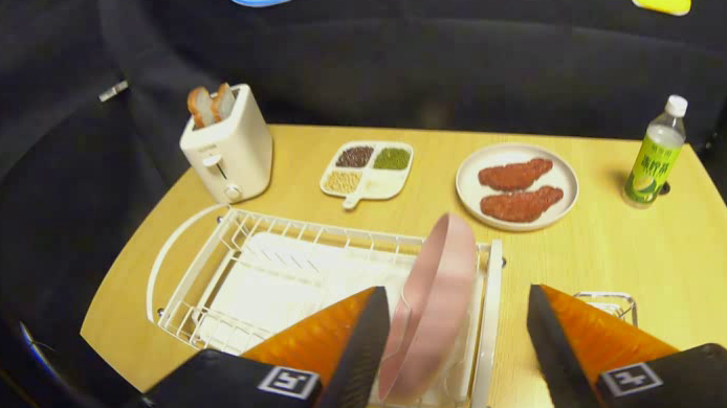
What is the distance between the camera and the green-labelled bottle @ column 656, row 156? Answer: 0.339 m
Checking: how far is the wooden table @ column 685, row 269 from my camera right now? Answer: 0.313 m
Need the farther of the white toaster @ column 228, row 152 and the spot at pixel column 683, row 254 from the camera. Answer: the white toaster @ column 228, row 152
